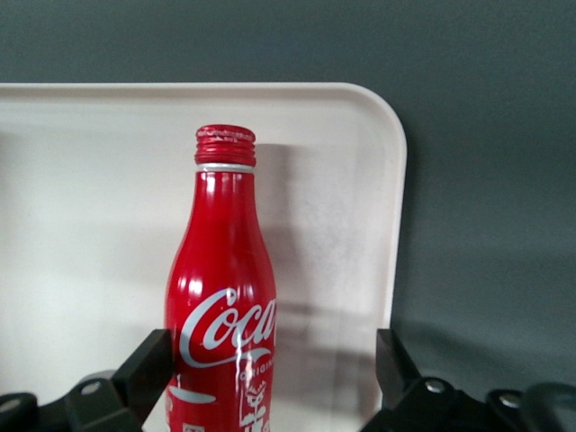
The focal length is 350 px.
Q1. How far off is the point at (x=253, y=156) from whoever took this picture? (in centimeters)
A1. 16

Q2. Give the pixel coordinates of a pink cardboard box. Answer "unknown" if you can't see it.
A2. unknown

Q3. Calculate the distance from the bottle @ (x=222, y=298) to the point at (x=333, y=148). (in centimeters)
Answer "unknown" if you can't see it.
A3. 10

